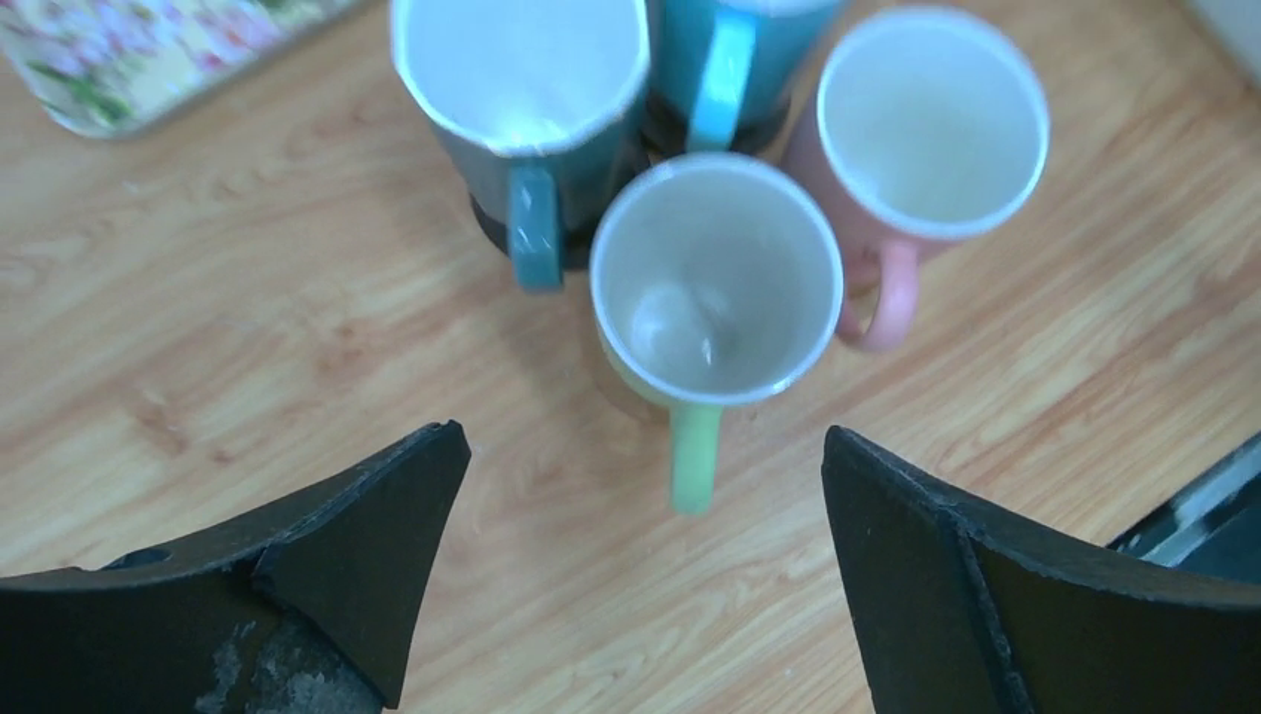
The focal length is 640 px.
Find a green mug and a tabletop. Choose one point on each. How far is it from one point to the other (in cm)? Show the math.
Green mug: at (714, 283), depth ≈ 29.9 cm
Tabletop: at (223, 372), depth ≈ 29.4 cm
Difference across the image ≈ 23.1 cm
Depth difference = 29.9 - 29.4 = 0.5 cm
Distance = √(difference across the image² + depth difference²) = √(23.1² + 0.5²) = 23.1 cm
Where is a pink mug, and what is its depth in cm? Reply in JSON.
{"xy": [930, 127], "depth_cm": 25.8}
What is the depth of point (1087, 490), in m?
0.31
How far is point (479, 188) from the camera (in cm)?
24.4
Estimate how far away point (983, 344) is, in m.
0.32
